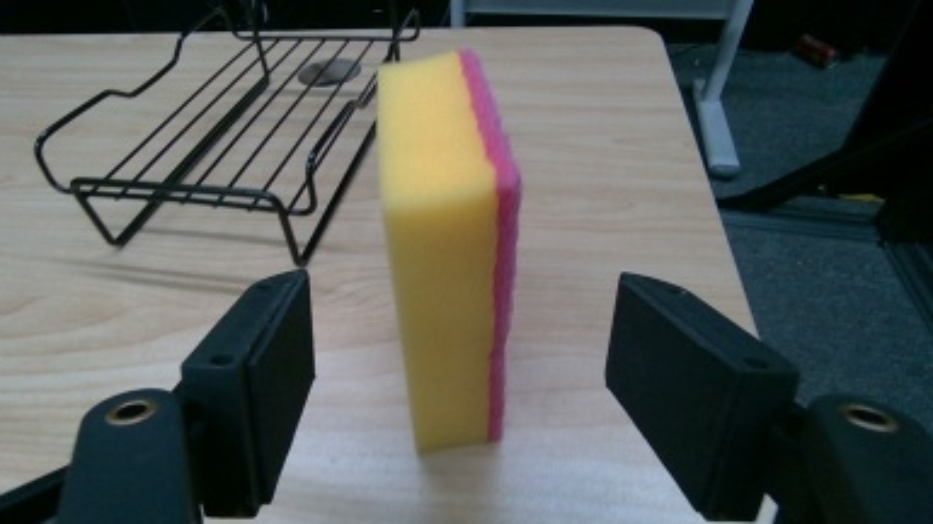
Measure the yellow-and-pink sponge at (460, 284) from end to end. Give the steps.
Actual size ≈ 12.3 cm
Endpoints: (436, 56), (478, 442)
Size in pixels = √((478 − 436)² + (442 − 56)²) = 388 px
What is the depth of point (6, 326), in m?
0.25
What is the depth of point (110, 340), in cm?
23.4
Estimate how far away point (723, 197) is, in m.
1.21
